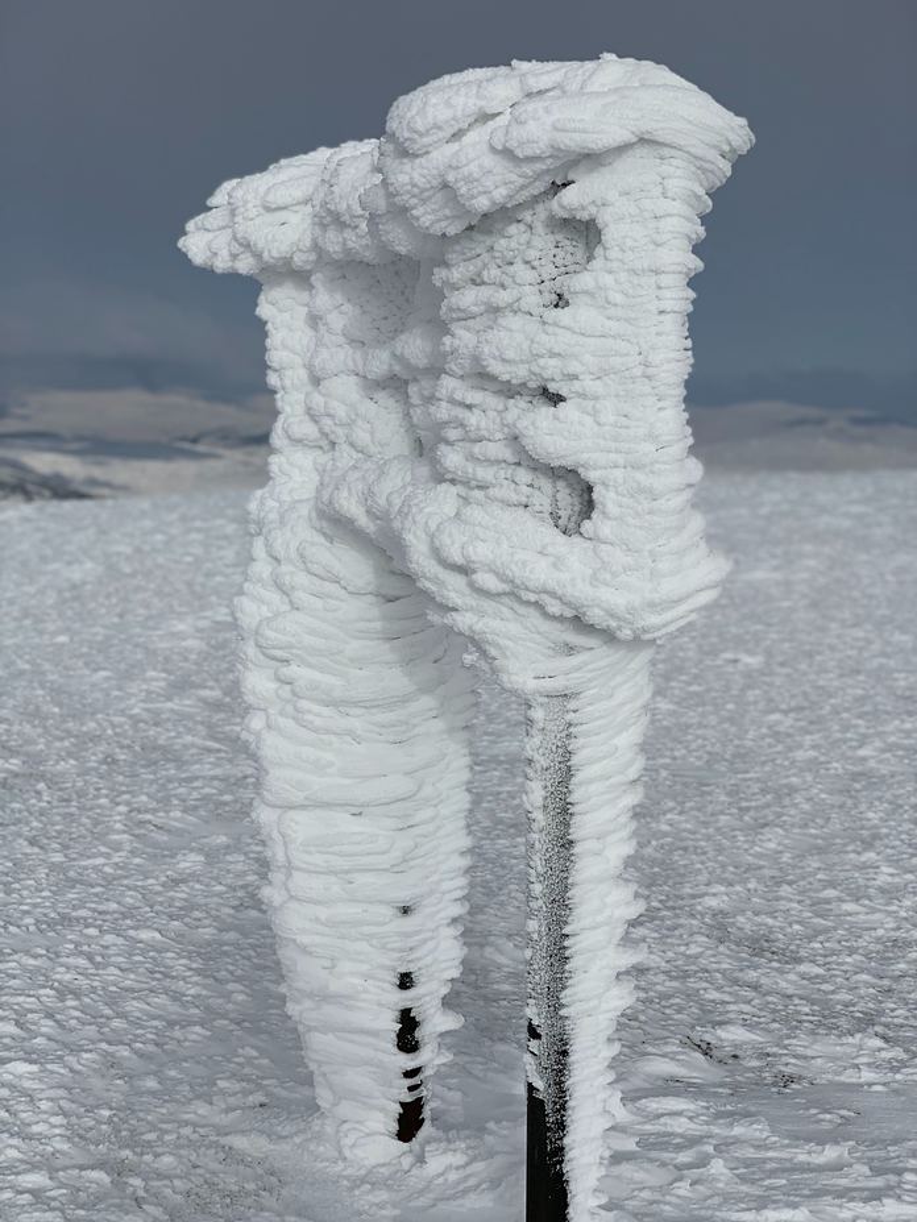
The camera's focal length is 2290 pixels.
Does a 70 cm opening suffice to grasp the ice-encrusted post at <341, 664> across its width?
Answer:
yes
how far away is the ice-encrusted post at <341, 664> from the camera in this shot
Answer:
Estimated at 4.06 m.
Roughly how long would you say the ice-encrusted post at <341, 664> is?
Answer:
It's about 1.80 m long.
